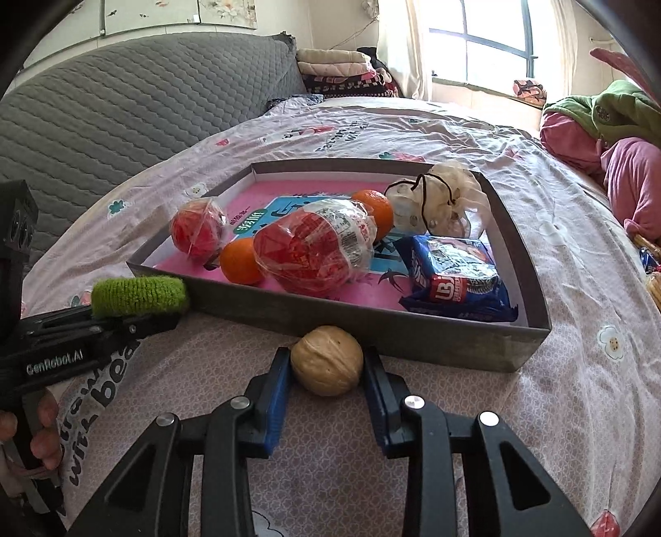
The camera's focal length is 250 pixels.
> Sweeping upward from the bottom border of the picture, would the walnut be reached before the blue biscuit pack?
yes
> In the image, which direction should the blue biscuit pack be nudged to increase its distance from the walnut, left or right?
right
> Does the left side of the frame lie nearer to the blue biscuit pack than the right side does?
no
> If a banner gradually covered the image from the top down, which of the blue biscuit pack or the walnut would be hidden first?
the blue biscuit pack
